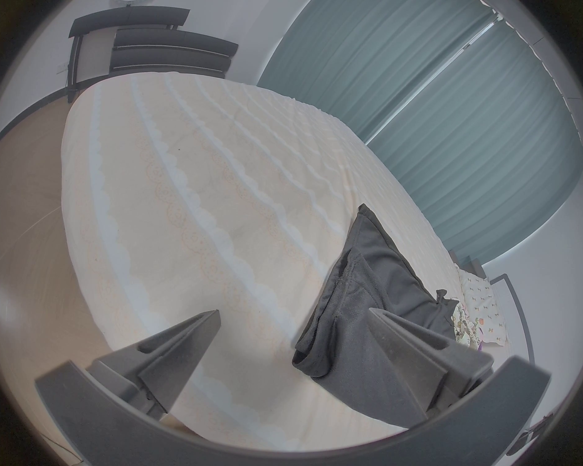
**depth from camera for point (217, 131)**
211 mm

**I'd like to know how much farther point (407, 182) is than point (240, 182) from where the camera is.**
1085 mm

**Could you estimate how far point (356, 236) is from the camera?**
236 mm

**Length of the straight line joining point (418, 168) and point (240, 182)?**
1632 mm

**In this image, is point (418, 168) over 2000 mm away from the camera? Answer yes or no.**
no

